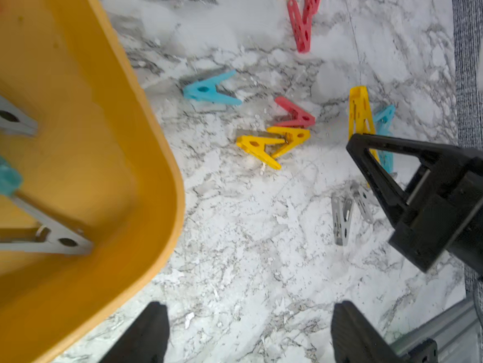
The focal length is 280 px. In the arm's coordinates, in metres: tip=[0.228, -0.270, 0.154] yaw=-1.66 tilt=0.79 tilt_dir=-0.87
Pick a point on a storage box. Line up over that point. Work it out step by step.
Storage box: at (140, 143)
Where the gripper would land: (165, 258)
Gap right in the picture: about -0.009 m
Gap up in the picture: about 0.062 m
Picture right, in the arm's axes = (cos(yaw), sin(yaw)) = (cos(-1.66), sin(-1.66)) = (-0.089, -0.996)
Picture up, in the arm's axes = (-sin(yaw), cos(yaw)) = (0.996, -0.089)
Move = gap right * picture right + gap up * picture up = -0.009 * (-0.089, -0.996) + 0.062 * (0.996, -0.089) = (0.063, 0.003) m
Goal = tip + move = (0.228, -0.270) + (0.063, 0.003) = (0.291, -0.267) m
Length of the move = sqrt(0.063^2 + 0.003^2) = 0.063 m
Already lined up (within 0.02 m)? 0.063 >= 0.02, so no
